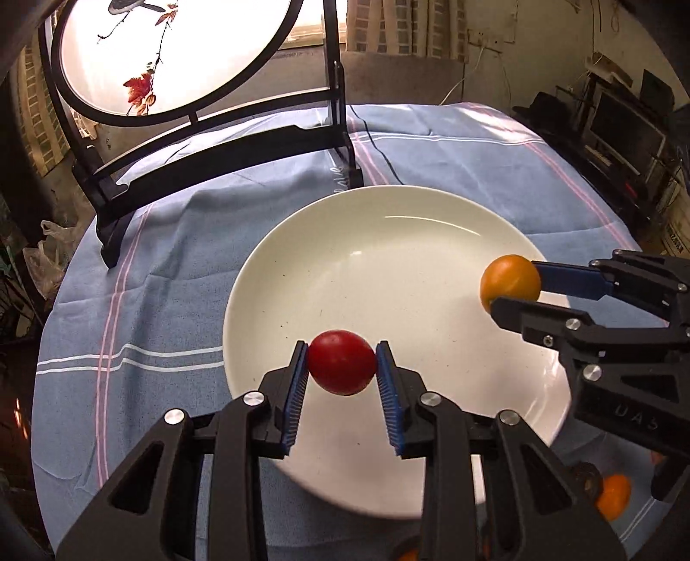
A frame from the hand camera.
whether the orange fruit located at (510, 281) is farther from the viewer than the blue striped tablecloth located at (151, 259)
No.
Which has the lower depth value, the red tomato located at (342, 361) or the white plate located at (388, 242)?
The red tomato.
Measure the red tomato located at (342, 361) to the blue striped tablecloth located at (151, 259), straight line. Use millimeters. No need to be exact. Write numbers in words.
Two hundred fifty-four millimetres.
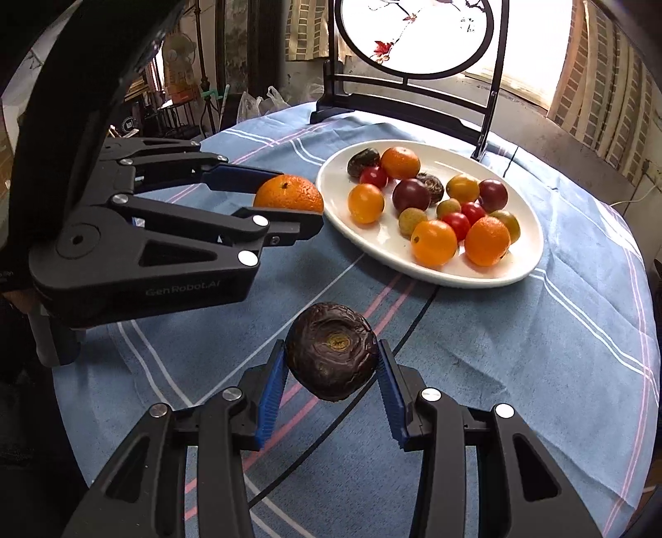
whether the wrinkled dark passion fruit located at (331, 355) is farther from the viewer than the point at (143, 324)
No.
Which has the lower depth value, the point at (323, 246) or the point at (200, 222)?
The point at (200, 222).
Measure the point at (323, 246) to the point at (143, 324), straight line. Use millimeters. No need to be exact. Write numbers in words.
One hundred seventy-six millimetres.
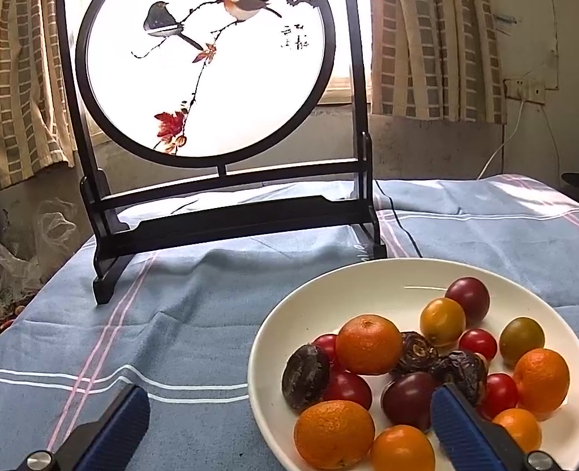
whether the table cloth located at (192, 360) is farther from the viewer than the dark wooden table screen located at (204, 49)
No.
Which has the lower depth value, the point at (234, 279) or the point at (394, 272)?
The point at (394, 272).
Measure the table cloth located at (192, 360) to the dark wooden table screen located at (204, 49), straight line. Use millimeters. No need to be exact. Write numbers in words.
Three hundred twenty-seven millimetres.
